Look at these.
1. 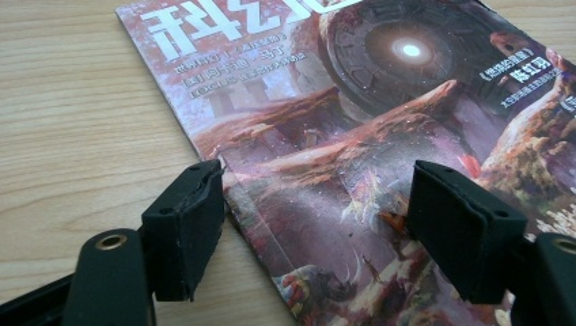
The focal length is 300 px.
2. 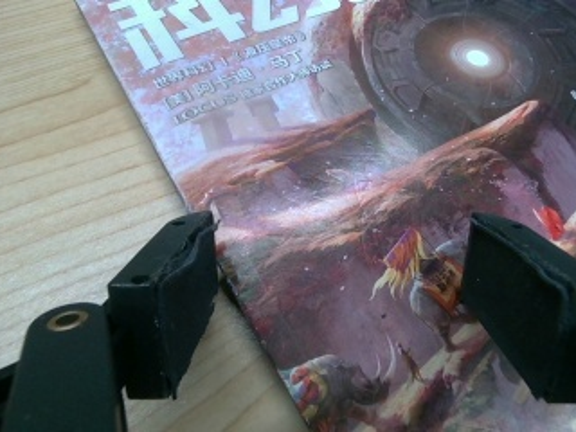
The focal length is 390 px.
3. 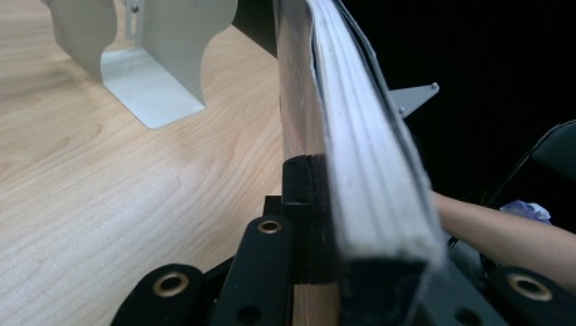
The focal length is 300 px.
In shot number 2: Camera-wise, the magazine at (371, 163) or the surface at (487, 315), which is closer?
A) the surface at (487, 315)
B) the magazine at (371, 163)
A
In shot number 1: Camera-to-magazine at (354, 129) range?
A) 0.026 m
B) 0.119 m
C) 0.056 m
B
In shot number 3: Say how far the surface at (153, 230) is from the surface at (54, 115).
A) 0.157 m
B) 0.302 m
A
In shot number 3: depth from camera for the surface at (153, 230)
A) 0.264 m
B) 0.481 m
A
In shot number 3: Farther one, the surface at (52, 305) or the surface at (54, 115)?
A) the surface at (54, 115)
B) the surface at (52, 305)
A
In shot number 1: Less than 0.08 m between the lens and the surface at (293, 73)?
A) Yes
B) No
B
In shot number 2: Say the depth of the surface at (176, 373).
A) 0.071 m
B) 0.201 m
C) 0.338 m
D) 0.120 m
A
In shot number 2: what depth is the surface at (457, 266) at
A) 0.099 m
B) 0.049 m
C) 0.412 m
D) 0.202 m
A
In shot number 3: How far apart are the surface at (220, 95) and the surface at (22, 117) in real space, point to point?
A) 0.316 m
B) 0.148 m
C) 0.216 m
C
